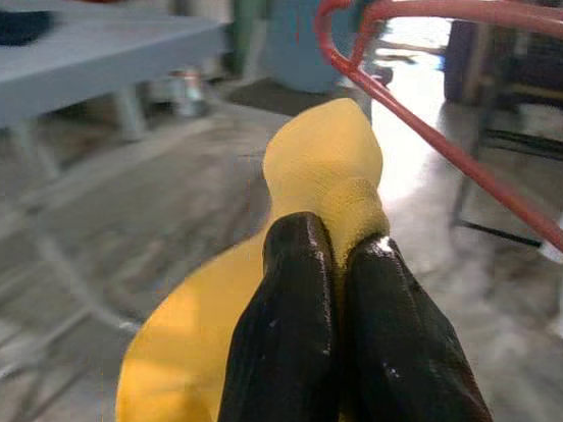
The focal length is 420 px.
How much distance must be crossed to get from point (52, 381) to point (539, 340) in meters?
1.103

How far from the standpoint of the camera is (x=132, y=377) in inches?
4.20

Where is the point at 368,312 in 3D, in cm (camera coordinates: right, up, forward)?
(1.4, -1.6, 6.3)

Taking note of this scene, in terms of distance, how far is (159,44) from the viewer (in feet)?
1.821

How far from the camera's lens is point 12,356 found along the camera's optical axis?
0.941 m

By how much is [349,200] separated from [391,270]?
0.96 inches

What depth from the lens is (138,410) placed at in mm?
102

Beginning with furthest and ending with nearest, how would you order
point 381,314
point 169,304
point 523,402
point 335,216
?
point 523,402
point 169,304
point 335,216
point 381,314

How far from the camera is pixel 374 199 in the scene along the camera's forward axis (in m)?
0.091

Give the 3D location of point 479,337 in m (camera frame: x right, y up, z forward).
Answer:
(0.475, -0.304, 0.961)

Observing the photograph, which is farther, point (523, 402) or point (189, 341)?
point (523, 402)

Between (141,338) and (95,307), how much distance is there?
95.4cm

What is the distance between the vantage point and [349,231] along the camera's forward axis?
8.3 cm

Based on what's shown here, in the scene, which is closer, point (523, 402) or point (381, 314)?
point (381, 314)

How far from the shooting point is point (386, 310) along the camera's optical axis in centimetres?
6.2

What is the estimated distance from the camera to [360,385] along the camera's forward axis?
0.200ft

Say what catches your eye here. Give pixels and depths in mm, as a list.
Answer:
- yellow cloth [325,166]: 101 mm
